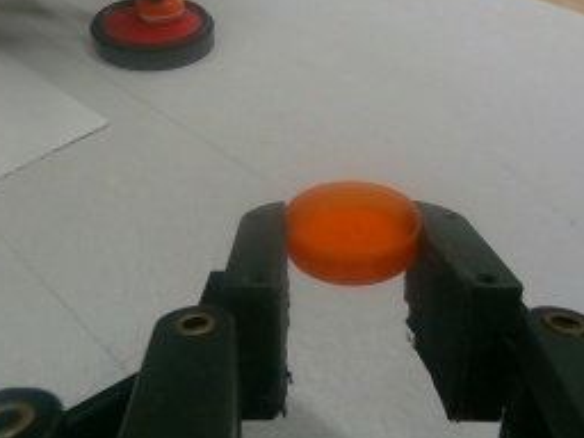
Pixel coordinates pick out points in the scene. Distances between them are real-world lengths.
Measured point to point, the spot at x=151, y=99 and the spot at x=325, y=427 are 0.182 m apart.
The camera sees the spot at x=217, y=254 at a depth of 0.183 m.
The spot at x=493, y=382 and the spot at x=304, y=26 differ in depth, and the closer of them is the spot at x=493, y=382.
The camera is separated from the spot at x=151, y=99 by 0.252 m.
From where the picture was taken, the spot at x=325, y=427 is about 0.141 m away.
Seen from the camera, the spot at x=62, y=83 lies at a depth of 0.258 m.
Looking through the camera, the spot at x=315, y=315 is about 0.167 m away.
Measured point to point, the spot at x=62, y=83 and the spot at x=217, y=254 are 0.144 m apart.
